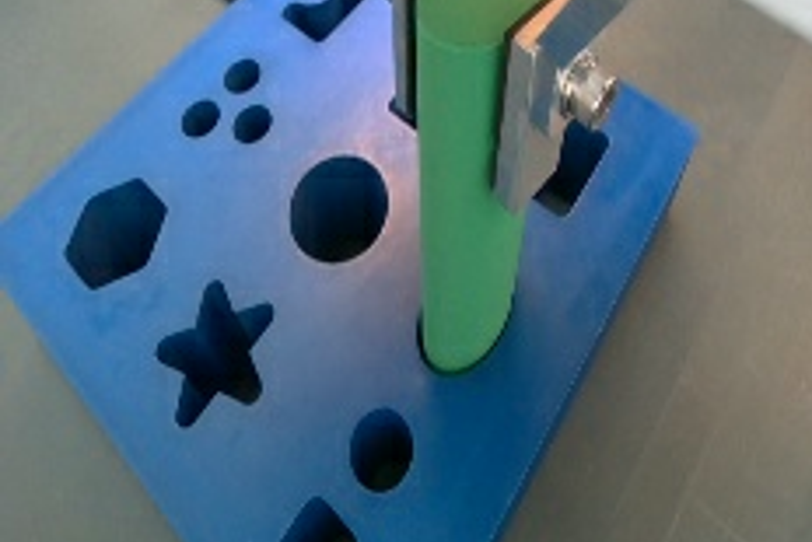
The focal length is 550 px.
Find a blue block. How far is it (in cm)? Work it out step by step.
Position in the image: (243, 333)
Opposite edges: (80, 152), (546, 436)
Apparent size = √((546 − 80)² + (436 − 152)²) = 546 px
Physical size ≈ 23.0 cm
Depth = focal length × physical size / apparent size = 550 × 23.0 / 546 = 23.2 cm
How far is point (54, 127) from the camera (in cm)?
33.0
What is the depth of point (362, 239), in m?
0.286
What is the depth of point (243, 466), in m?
0.193
